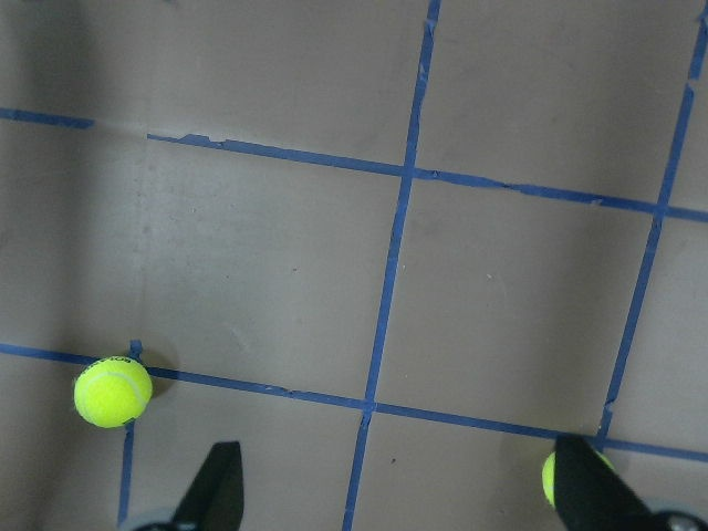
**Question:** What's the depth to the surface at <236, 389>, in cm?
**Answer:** 52.6 cm

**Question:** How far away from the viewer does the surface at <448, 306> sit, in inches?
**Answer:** 19.7 in

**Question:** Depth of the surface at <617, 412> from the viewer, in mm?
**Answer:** 510 mm

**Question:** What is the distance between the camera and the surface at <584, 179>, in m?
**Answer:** 0.472 m

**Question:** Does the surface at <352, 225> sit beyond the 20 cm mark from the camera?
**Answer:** yes

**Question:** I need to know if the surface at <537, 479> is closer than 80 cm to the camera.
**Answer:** yes

